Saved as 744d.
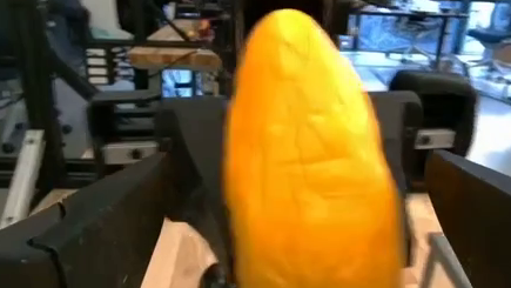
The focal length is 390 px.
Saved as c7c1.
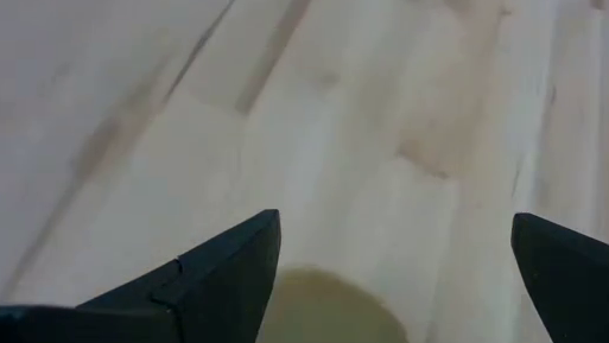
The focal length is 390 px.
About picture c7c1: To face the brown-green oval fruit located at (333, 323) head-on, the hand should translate two centimetres left and eight centimetres down.
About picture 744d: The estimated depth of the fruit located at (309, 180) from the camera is nine centimetres.
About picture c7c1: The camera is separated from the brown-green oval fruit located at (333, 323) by nineteen centimetres.
